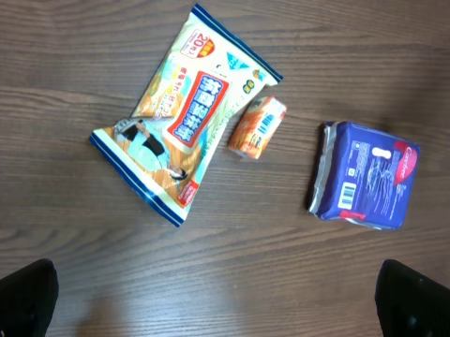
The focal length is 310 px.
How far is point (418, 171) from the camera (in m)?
0.48
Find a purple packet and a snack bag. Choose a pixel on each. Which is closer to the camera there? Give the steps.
Purple packet: at (367, 165), depth ≈ 38.7 cm
Snack bag: at (157, 146), depth ≈ 33.3 cm
Comparison: 33.3 < 38.7
Closer to the camera: snack bag
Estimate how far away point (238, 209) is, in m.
0.41
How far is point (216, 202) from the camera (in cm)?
40.0
